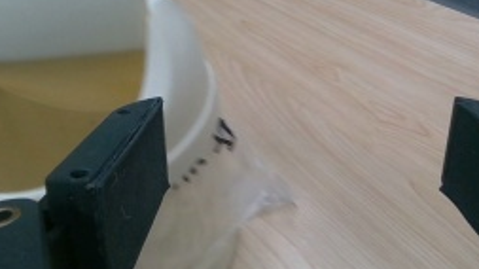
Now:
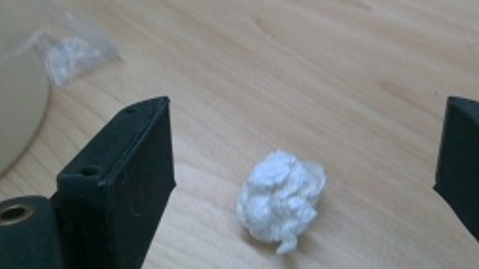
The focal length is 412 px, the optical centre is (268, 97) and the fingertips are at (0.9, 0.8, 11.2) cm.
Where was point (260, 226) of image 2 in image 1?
out of view
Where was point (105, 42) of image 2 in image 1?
[279, 185]
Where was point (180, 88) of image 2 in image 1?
[347, 242]
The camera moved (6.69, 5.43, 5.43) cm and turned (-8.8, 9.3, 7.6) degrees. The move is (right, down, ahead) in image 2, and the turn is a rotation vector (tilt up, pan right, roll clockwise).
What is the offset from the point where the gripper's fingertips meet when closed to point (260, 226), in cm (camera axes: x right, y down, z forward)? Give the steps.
In image 1: out of view, so can't triangulate
Depth: about 16.8 cm
Right of the camera = (x - centre x) * depth / focal length = (260 - 268) * 16.8 / 412 = -0.3 cm
Down from the camera = (y - centre y) * depth / focal length = (226 - 97) * 16.8 / 412 = 5.3 cm
Offset = (right, down, depth) - fingertips = (-0.3, 5.3, 16.8) - (0.9, 0.8, 11.2) = (-1.2, 4.5, 5.6) cm
Would closing now pinch that exact spot? no
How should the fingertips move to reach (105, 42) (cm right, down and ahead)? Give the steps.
In image 1: (279, 185)
Lens distortion: small
With the camera's turn undone = (279, 185) rotated by (8.8, -9.3, -7.6) degrees = (220, 123)
Disparity in x = 220 - 105 = 115 px
Pixels from centre = 220 - 268 = -48 px
Depth = (focal length * move right - pixels from centre * move ahead) / disparity = (412 * 6.69 - (-48) * 5.43) / 115 = (2756.28 - (-260.64)) / 115 = 3016.92 / 115 = 26.2 cm
Right of the camera = (x - centre x) * depth / focal length = (105 - 268) * 26.2 / 412 = -10.4 cm
Down from the camera = (y - centre y) * depth / focal length = (42 - 97) * 26.2 / 412 = -3.5 cm
Offset = (right, down, depth) - fingertips = (-10.4, -3.5, 26.2) - (0.9, 0.8, 11.2) = (-11.3, -4.3, 15.0) cm
Would closing now pinch that exact spot? no
